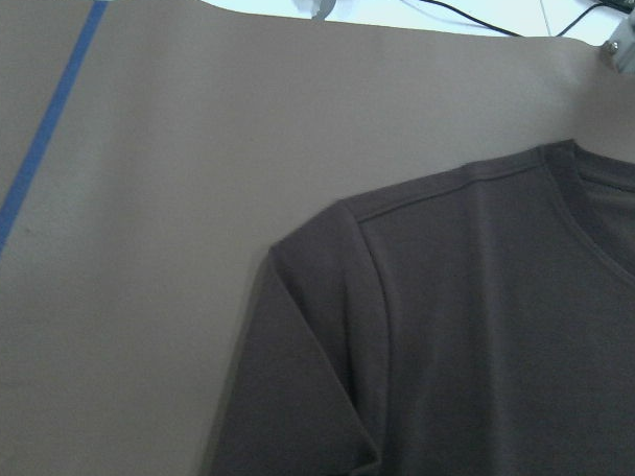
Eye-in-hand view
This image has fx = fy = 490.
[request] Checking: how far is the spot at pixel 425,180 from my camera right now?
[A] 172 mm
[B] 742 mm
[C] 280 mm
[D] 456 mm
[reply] C
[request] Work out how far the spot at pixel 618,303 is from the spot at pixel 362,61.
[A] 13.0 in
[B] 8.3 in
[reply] B
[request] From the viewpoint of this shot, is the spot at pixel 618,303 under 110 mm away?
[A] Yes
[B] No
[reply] B
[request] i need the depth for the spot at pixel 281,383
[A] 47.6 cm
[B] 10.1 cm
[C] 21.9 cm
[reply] C
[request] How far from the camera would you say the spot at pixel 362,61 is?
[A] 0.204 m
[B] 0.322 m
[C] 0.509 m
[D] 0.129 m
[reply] B
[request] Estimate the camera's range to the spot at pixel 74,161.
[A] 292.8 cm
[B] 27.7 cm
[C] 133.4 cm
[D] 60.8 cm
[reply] B
